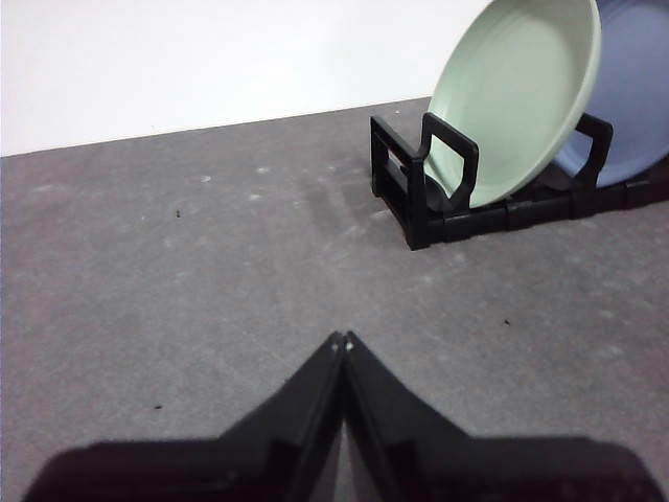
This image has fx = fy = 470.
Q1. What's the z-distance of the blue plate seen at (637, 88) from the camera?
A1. 415 mm.

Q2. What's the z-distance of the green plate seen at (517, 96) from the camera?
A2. 401 mm.

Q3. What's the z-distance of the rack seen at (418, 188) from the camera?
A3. 366 mm.

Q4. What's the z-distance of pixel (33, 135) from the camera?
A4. 655 mm.

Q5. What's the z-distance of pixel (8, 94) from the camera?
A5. 624 mm.

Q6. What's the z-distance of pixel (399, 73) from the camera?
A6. 746 mm.

